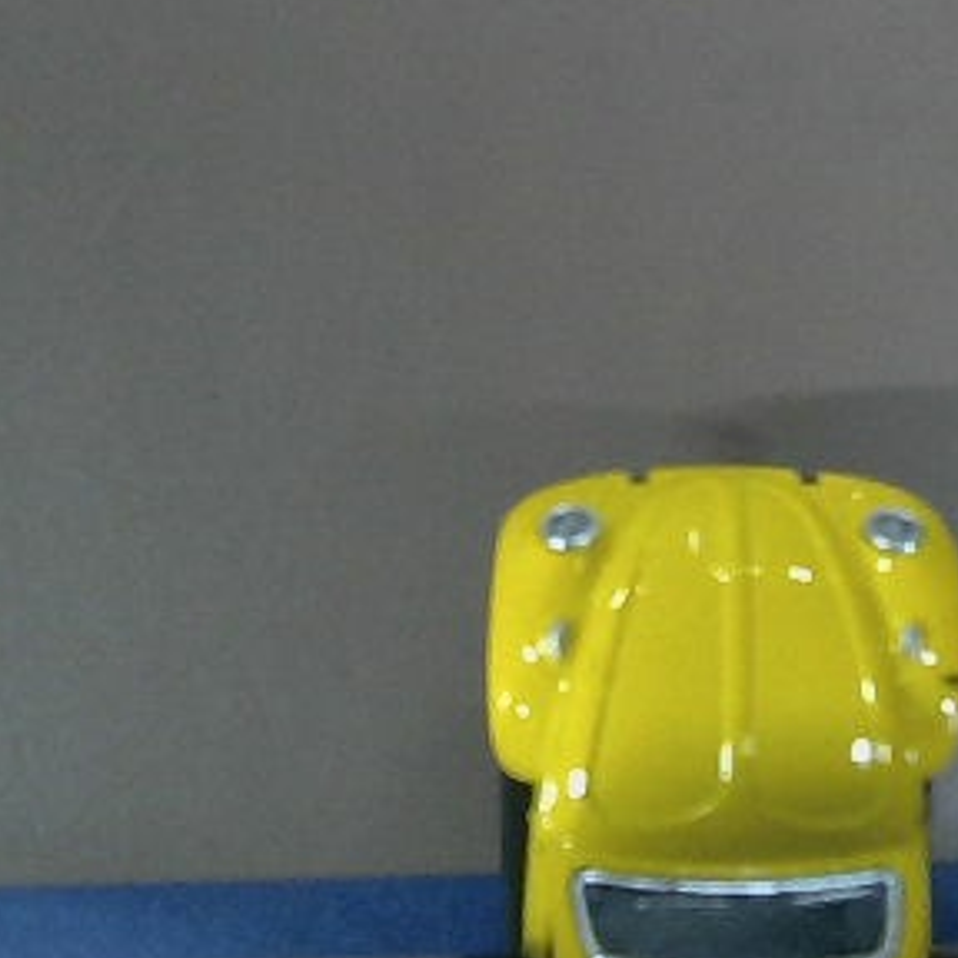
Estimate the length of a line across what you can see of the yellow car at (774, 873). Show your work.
True size ≈ 3.8 cm
Edge pixels: (523, 873), (926, 873)
Size in pixels = 926 - 523 = 403 px
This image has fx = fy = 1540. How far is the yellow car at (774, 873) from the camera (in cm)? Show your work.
Depth = focal length * true size / size in pixels = 1540 * 3.8 / 403 = 14.5 cm
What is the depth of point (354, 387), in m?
0.187
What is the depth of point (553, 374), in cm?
18.8
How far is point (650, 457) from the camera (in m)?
0.188
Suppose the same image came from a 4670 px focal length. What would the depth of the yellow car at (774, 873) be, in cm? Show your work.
Depth = focal length * true size / size in pixels = 4670 * 3.8 / 403 = 44.0 cm
